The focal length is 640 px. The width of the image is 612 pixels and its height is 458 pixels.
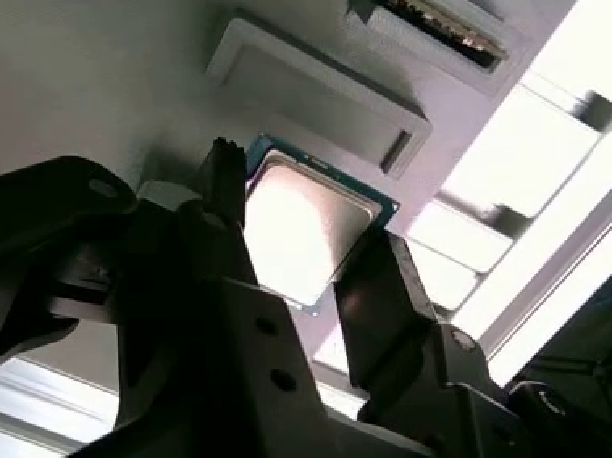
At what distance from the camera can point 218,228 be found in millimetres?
115

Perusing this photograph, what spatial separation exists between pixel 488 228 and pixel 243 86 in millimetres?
92

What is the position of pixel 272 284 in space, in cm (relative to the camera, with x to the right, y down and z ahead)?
(-0.9, 1.4, 16.2)

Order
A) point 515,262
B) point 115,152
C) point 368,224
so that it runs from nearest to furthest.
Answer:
point 368,224 → point 115,152 → point 515,262

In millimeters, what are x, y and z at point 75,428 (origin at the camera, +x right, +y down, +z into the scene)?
(-90, 77, 239)

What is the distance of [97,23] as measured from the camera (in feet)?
0.53

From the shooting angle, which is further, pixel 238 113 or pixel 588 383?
pixel 588 383

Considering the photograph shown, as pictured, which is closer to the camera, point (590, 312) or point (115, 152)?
point (115, 152)

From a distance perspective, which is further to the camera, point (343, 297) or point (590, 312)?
point (590, 312)

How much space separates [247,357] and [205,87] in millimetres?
106

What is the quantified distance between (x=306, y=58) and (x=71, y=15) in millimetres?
60

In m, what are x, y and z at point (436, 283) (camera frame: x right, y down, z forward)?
(0.043, 0.018, 0.215)

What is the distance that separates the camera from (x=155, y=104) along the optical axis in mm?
172

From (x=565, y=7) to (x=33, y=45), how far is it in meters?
0.14

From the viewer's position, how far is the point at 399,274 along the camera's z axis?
0.471ft

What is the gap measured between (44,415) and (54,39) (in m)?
0.14

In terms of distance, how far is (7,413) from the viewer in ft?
0.76

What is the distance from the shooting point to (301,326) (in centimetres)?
21.0

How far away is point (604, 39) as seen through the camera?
180 mm

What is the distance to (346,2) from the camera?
0.537ft

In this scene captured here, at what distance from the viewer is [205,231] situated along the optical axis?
0.11 metres

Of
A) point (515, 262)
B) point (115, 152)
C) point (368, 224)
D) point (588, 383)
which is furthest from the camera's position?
point (588, 383)

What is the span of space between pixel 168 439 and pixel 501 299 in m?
0.17
